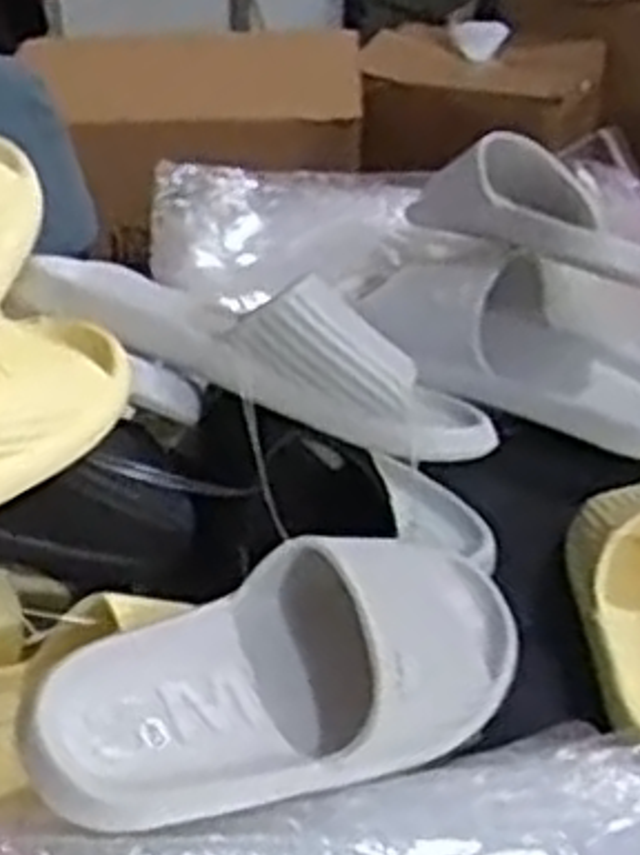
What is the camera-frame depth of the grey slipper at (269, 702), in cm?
60.1
